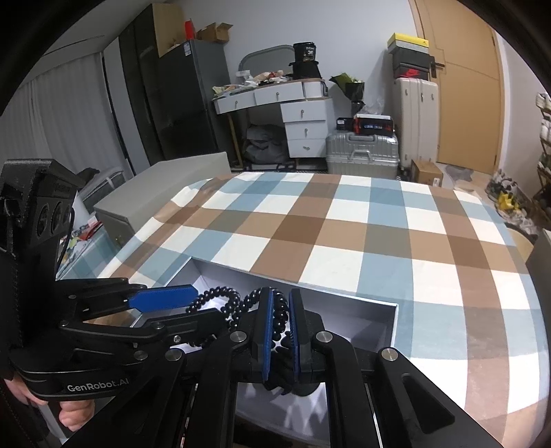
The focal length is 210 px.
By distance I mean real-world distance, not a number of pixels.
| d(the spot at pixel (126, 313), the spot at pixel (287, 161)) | 68.6 inches |
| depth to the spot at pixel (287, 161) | 69.2 inches |
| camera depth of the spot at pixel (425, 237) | 9.9 inches |
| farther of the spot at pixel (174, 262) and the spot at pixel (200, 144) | the spot at pixel (200, 144) |
